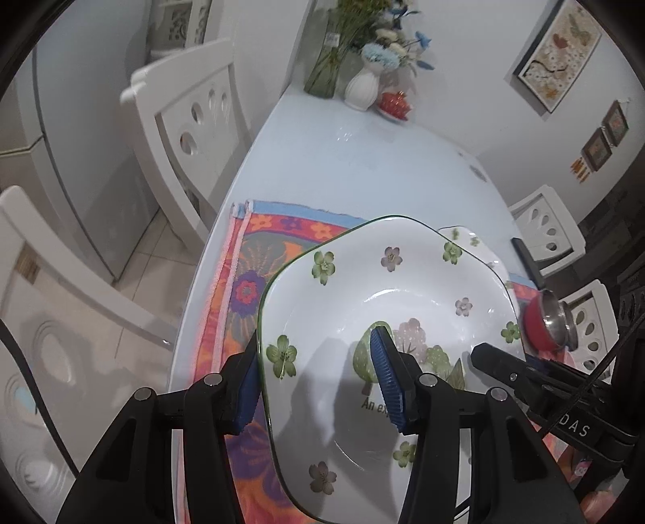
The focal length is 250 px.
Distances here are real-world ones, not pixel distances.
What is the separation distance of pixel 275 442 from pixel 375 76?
78.5 centimetres

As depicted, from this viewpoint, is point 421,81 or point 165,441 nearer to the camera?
point 165,441

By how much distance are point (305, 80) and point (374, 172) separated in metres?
0.476

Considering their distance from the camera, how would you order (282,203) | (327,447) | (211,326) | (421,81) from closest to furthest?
(327,447) → (211,326) → (282,203) → (421,81)

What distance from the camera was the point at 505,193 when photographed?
3.030ft

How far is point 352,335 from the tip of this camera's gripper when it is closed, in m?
0.020

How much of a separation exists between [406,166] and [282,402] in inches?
21.20

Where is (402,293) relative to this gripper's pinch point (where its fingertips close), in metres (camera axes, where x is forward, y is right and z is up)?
(0.029, 0.056, 0.018)

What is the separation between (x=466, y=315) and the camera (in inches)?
6.37

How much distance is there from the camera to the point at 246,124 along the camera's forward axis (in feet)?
1.657

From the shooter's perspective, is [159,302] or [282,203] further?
[159,302]

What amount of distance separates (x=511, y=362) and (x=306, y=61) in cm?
83.7

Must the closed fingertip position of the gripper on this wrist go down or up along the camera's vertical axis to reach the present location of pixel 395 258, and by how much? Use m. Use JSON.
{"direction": "up", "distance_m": 0.042}

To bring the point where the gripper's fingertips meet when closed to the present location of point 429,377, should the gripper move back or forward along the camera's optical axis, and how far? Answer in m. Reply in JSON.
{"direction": "back", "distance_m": 0.055}

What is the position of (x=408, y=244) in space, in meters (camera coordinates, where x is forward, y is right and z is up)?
(0.159, 0.060, 0.016)

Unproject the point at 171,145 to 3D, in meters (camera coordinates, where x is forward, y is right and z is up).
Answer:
(0.253, -0.195, 0.162)

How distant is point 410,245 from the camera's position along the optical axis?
15.9cm

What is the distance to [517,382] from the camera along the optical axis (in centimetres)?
10.4

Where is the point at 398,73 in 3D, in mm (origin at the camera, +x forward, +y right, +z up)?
(589, 256, 637)

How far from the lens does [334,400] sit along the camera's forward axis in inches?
4.58

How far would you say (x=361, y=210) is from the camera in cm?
35.6

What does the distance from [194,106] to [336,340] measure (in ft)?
1.273

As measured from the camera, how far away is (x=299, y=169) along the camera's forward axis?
0.369m

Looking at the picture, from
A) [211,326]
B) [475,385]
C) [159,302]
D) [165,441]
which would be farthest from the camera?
[159,302]

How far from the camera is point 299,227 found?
0.966ft

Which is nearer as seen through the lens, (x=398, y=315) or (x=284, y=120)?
(x=398, y=315)

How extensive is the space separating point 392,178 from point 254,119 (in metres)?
0.392
